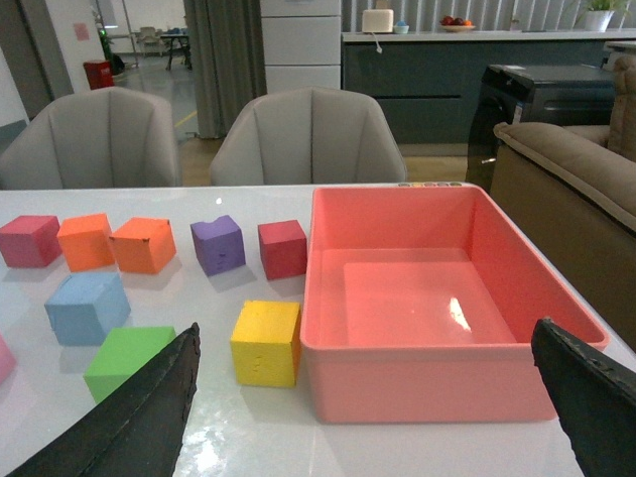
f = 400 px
(1) What's the depth to the spot at (177, 156)? I need it in cm.
Solution: I'd estimate 101.0 cm.
(2) Figure out whether the pink bin at (558, 310) or the spot at (64, 460) is nearer the camera.
Solution: It looks like the spot at (64, 460) is nearer.
(3) how far between the pink bin at (558, 310) and the spot at (538, 276)
I need it in cm.
Solution: The distance is about 4.8 cm.
(4) depth of the spot at (49, 155)
I need it in cm.
Solution: It's roughly 101.1 cm from the lens.
(5) From the camera, how far is the spot at (538, 276)? I need it in cm.
Solution: That's 41.5 cm.
